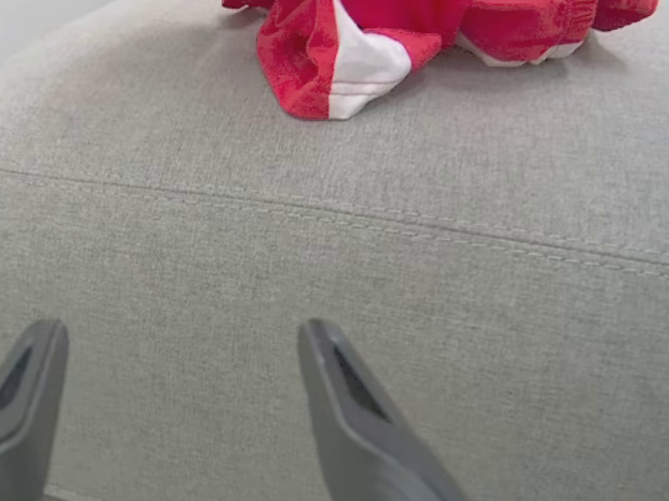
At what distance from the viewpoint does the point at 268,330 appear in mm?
265

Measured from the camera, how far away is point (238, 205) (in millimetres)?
264

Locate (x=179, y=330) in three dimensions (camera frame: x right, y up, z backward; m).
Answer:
(-0.071, -0.037, -0.270)

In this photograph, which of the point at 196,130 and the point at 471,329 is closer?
the point at 471,329

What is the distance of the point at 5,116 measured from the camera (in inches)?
11.77

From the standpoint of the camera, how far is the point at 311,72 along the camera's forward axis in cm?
29.9

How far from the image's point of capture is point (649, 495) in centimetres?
27.0

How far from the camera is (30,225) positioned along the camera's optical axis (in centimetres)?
27.1

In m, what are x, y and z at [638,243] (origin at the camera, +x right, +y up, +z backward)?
(0.112, 0.002, -0.257)

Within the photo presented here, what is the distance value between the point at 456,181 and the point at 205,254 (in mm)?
109

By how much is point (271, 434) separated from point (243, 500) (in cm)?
5.8

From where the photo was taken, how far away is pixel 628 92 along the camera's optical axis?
326 mm

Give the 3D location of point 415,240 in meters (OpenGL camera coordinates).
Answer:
(0.031, 0.004, -0.258)

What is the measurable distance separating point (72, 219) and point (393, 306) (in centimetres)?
15.0

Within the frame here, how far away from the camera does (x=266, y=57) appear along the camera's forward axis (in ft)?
1.072

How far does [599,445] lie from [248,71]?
0.237 m

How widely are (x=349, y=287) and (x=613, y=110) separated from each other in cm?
15.1

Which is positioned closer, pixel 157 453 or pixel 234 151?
pixel 234 151

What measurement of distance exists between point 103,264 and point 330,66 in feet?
0.442

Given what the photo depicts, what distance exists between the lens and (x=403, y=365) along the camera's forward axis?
0.860 ft
